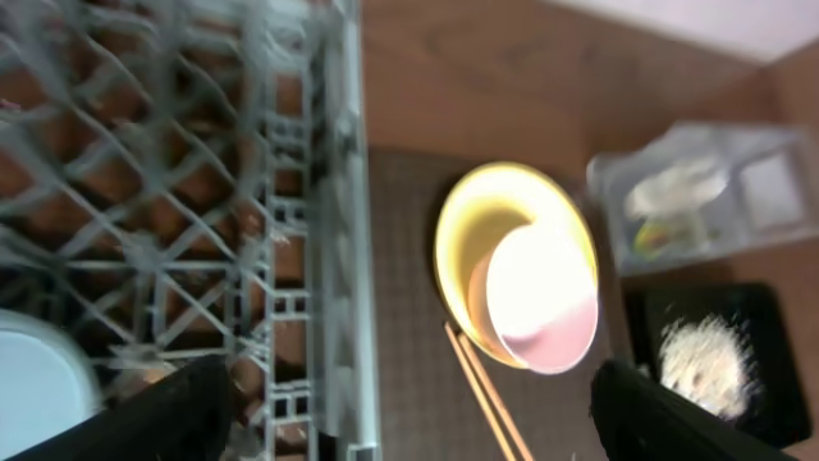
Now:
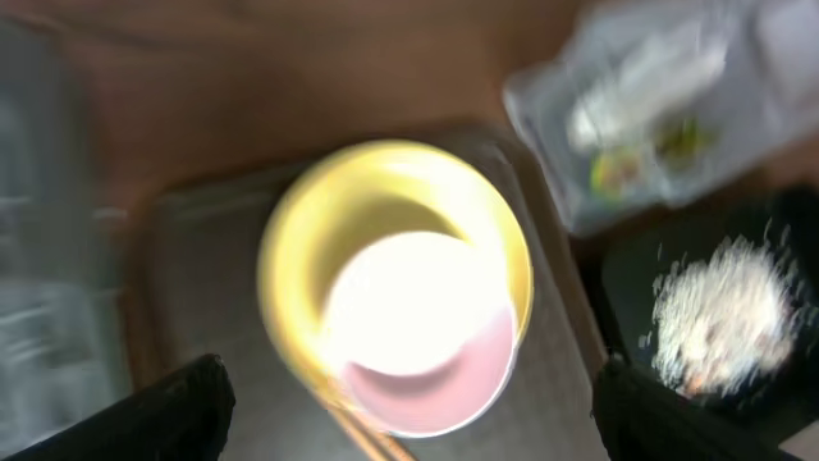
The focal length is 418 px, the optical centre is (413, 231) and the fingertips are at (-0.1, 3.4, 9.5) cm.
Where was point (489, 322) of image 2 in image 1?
[575, 307]
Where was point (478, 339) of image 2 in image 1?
[565, 316]
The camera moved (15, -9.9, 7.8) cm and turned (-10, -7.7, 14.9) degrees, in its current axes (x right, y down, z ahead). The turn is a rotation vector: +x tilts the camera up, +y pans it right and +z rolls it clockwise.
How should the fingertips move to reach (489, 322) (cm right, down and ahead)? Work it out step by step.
Same point in image 1: (575, 307)
Lens distortion: small
Without the rotation = (575, 307) rotated by (10, 7.7, -14.9) degrees = (647, 182)
Disparity in x = 647 - 489 = 158 px
Pixels from centre = 647 - 413 = 234 px
Depth = (focal length * move right - pixels from centre * move ahead) / disparity = (418 * 15 - 234 * 7.8) / 158 = (6270 - 1825.2) / 158 = 4444.8 / 158 = 28.1 cm
Right of the camera = (x - centre x) * depth / focal length = (489 - 413) * 28.1 / 418 = 5.1 cm
Down from the camera = (y - centre y) * depth / focal length = (322 - 231) * 28.1 / 418 = 6.1 cm
From the fingertips = (right, down, depth) - fingertips = (5.1, 6.1, 28.1) - (-0.1, 3.4, 9.5) = (5.2, 2.7, 18.6) cm
Is that point where the fingertips would close? no
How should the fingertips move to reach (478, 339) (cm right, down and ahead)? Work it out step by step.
Same point in image 1: (565, 316)
Lens distortion: small
Without the rotation = (565, 316) rotated by (10, 7.7, -14.9) degrees = (638, 194)
Disparity in x = 638 - 478 = 160 px
Pixels from centre = 638 - 413 = 225 px
Depth = (focal length * move right - pixels from centre * move ahead) / disparity = (418 * 15 - 225 * 7.8) / 160 = (6270 - 1755) / 160 = 4515 / 160 = 28.2 cm
Right of the camera = (x - centre x) * depth / focal length = (478 - 413) * 28.2 / 418 = 4.4 cm
Down from the camera = (y - centre y) * depth / focal length = (339 - 231) * 28.2 / 418 = 7.3 cm
From the fingertips = (right, down, depth) - fingertips = (4.4, 7.3, 28.2) - (-0.1, 3.4, 9.5) = (4.5, 3.9, 18.7) cm
Is that point where the fingertips would close? no
